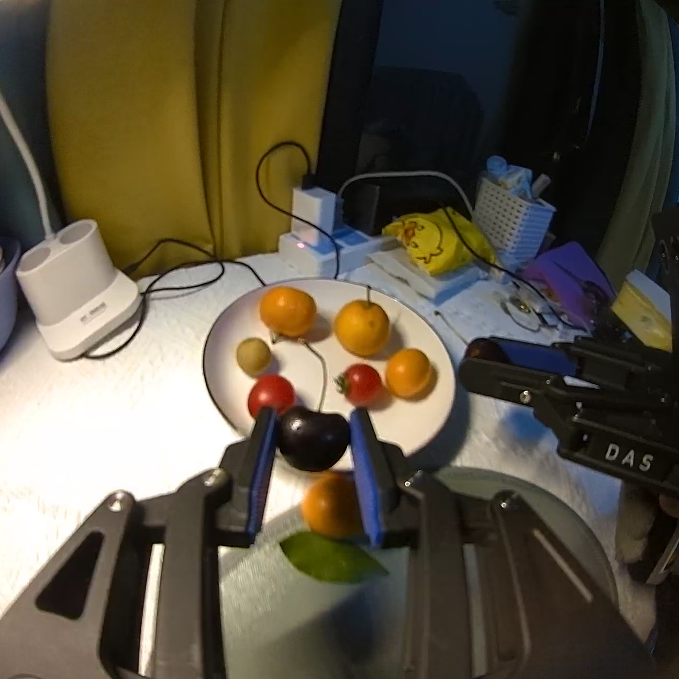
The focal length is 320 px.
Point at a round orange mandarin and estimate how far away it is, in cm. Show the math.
Location: (287, 310)
Edges: (258, 307), (317, 317)
Apparent size = √((317 − 258)² + (317 − 307)²) = 60 px
Physical size ≈ 4.4 cm
Depth = focal length × physical size ÷ apparent size = 320 × 4.4 ÷ 60 = 23.5 cm
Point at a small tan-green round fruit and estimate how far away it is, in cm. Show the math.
Location: (253, 355)
Edges: (240, 343), (266, 369)
Apparent size = √((266 − 240)² + (369 − 343)²) = 37 px
Physical size ≈ 2.5 cm
Depth = focal length × physical size ÷ apparent size = 320 × 2.5 ÷ 37 = 21.6 cm
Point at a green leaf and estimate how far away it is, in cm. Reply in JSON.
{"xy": [332, 560], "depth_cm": 13.9}
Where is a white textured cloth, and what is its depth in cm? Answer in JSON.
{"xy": [52, 444], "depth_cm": 15.8}
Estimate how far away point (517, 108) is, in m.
0.462
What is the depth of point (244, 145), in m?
0.265
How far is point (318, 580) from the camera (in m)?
0.132
